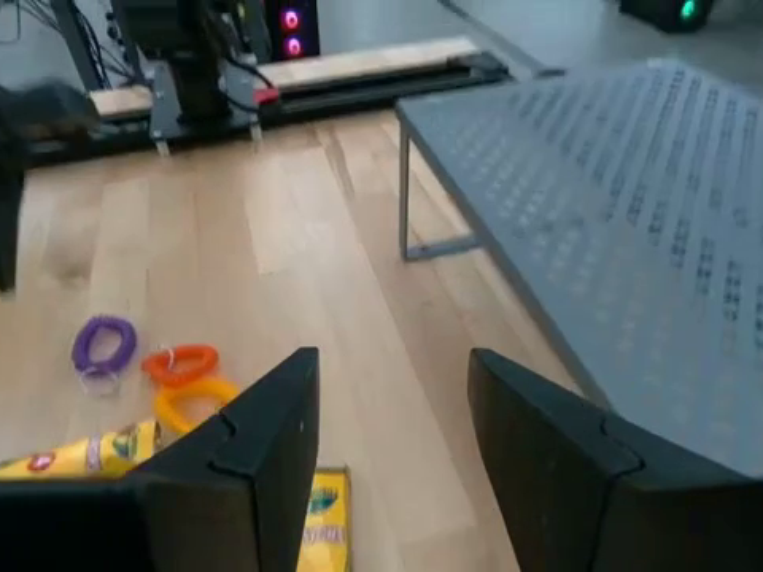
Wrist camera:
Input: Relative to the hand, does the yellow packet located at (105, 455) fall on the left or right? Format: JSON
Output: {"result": "left"}
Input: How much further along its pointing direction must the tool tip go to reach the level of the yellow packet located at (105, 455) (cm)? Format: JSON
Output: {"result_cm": 14.7}
